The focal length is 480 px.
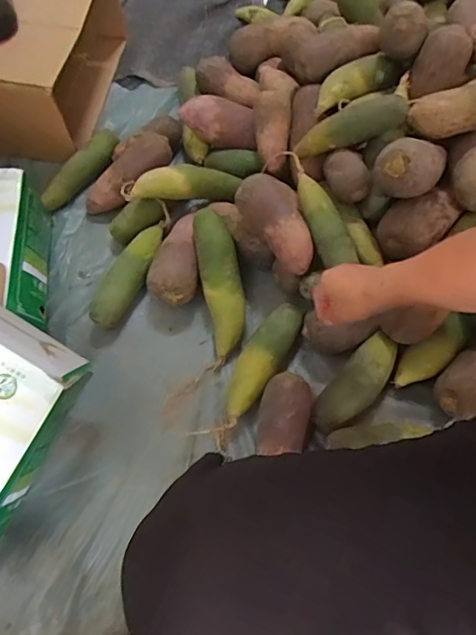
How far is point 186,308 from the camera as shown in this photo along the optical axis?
0.775 metres

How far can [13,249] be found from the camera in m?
0.699

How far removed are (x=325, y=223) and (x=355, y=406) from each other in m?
0.264

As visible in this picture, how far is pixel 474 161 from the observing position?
0.663m

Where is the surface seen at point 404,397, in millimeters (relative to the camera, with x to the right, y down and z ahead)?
(244, 117, 706)

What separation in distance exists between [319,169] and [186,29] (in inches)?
22.17

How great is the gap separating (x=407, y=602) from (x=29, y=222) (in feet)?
2.263

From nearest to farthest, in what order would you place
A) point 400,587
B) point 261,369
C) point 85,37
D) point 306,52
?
point 400,587 < point 261,369 < point 306,52 < point 85,37

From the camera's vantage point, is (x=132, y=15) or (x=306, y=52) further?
(x=132, y=15)

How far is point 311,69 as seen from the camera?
80.3 centimetres

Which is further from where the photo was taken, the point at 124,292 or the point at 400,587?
the point at 124,292

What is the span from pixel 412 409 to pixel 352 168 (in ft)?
1.197

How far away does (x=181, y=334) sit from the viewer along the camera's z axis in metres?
0.770

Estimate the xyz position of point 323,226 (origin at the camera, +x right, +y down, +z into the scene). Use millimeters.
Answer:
(124, -131, 696)

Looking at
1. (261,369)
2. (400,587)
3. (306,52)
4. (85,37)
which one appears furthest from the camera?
(85,37)

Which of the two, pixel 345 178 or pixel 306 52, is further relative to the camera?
pixel 306 52

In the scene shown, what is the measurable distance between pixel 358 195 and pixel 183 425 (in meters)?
0.434

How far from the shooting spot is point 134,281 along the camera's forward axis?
0.762m

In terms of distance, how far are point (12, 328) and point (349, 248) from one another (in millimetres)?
459

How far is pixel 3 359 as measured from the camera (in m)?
0.514

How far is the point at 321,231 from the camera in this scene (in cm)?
69.6

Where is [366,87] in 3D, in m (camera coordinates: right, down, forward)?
(0.205, -0.369, 0.770)

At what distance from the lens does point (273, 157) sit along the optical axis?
0.801 meters
